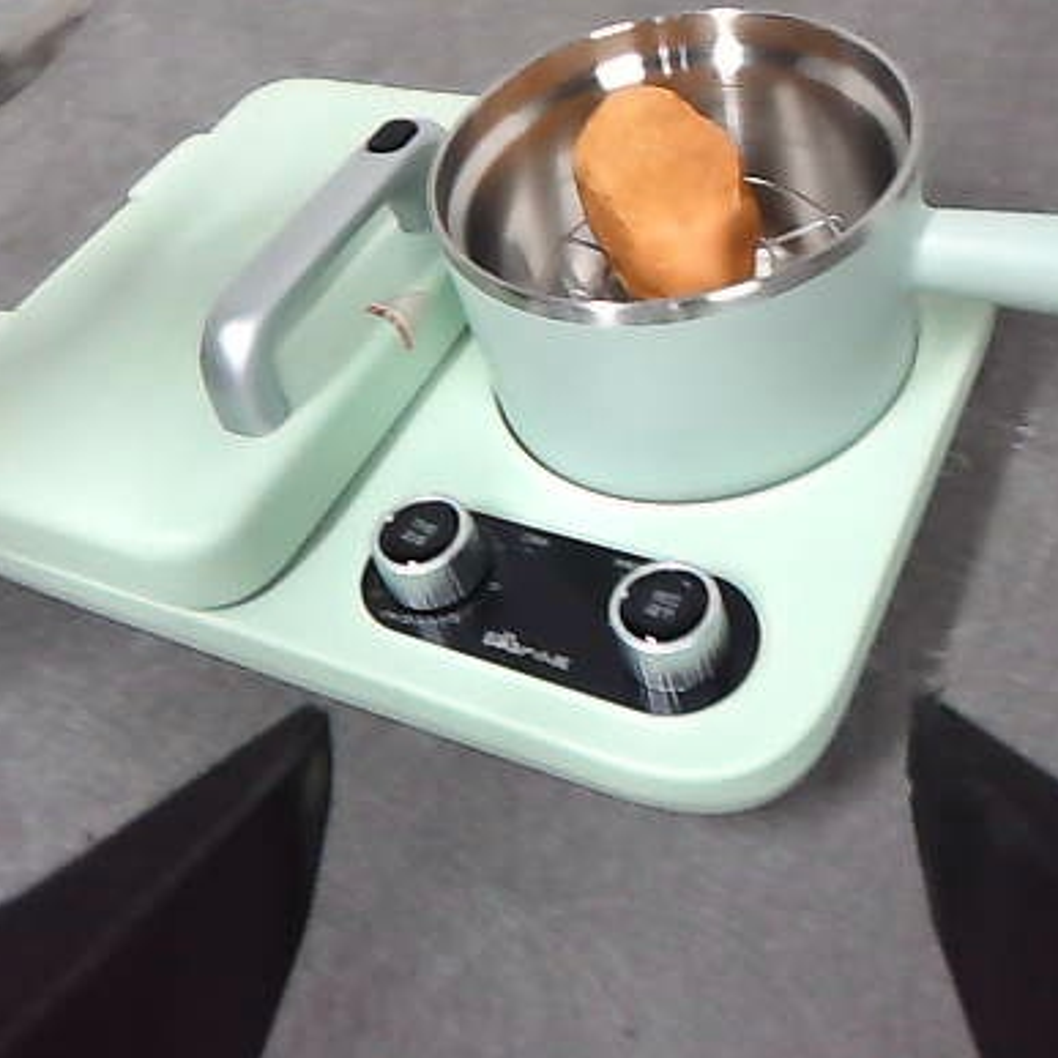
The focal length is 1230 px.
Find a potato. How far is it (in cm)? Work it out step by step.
Pixel: (660, 190)
Edge pixels: (589, 223), (741, 160)
Apparent span = √((741 − 589)² + (223 − 160)²) = 165 px
Real span ≈ 5.2 cm
Depth = focal length × real span / apparent span = 1230 × 5.2 / 165 = 38.8 cm
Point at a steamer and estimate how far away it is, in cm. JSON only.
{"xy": [687, 302], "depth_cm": 33.9}
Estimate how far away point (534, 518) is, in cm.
41.1
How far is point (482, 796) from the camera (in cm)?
40.5
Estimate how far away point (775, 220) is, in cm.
43.8
